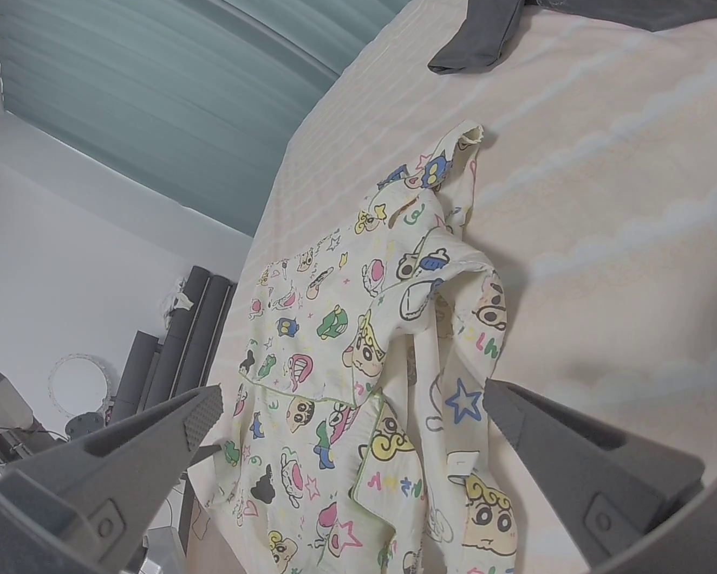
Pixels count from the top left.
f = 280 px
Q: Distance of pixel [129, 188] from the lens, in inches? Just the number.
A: 70.0
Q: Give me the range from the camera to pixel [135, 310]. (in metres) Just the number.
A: 1.880
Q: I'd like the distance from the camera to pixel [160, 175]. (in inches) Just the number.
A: 70.1
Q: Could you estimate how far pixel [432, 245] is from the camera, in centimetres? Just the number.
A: 18.0
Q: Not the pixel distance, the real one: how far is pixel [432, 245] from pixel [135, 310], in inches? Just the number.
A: 99.0
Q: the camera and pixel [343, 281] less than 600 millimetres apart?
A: Yes.
